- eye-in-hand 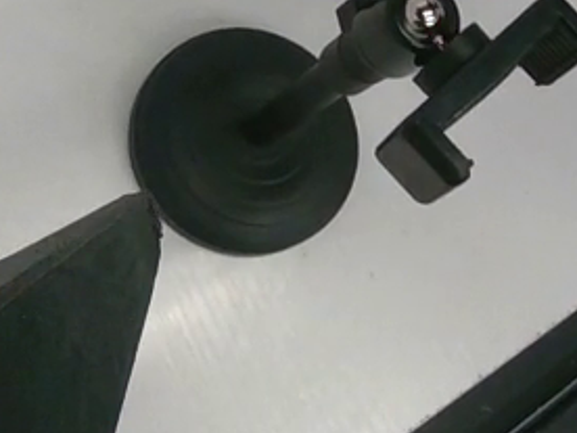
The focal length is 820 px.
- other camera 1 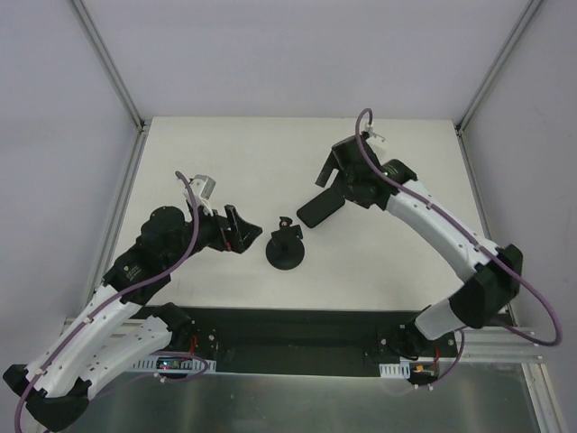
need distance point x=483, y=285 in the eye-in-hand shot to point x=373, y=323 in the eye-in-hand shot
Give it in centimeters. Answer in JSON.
{"result_cm": 7.0}

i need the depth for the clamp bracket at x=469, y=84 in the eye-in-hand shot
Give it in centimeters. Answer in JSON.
{"result_cm": 23.1}

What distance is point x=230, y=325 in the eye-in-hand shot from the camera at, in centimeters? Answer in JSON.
{"result_cm": 39.1}

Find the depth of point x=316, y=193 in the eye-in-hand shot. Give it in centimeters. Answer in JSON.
{"result_cm": 40.3}

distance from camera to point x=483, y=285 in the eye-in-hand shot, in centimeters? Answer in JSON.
{"result_cm": 44.2}

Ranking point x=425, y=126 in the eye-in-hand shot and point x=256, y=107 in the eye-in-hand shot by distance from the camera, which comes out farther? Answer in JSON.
{"result": "point x=256, y=107 in the eye-in-hand shot"}

